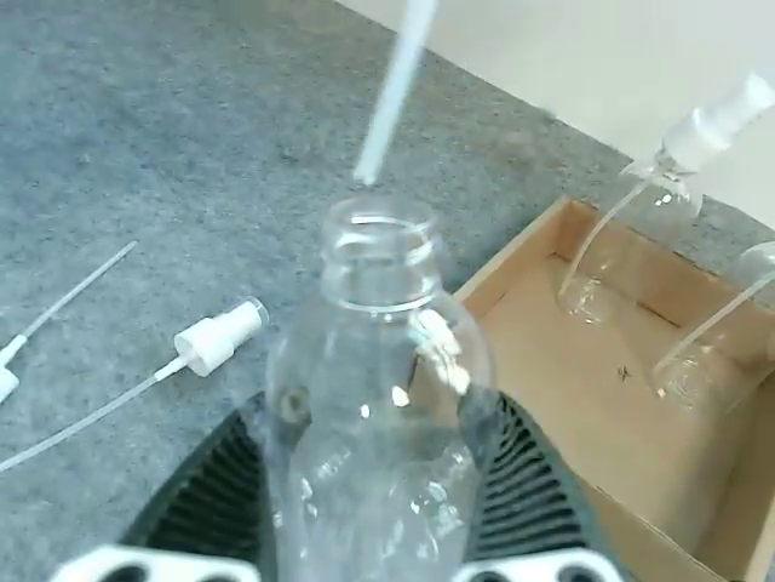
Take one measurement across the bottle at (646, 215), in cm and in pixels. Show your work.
Real size ≈ 13.1 cm
Opposite edges: (581, 318), (720, 102)
Apparent size = √((720 - 581)² + (318 - 102)²) = 257 px
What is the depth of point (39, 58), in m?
0.416
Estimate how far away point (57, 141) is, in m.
0.354
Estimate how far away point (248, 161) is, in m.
0.368
